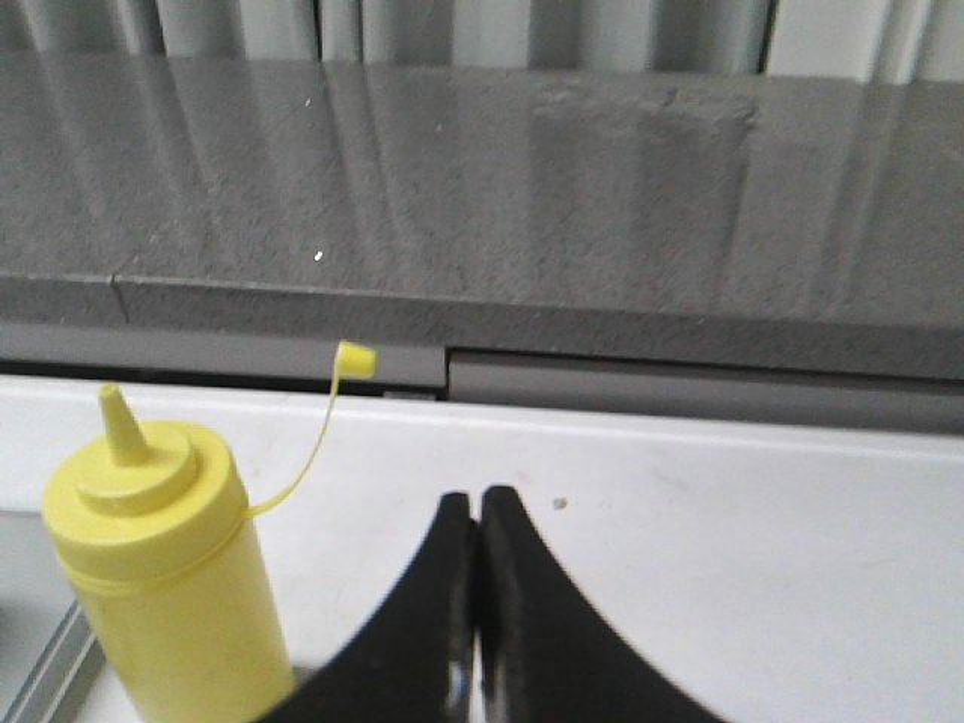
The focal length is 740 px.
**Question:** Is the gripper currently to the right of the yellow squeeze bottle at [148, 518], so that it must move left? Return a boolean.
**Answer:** true

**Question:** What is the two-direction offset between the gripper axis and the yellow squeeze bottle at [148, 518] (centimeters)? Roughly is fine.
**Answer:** The gripper should go 11 centimeters left and 6 centimeters down.

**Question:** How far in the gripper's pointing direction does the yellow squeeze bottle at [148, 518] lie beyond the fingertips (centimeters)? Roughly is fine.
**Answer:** Estimated 10 centimeters.

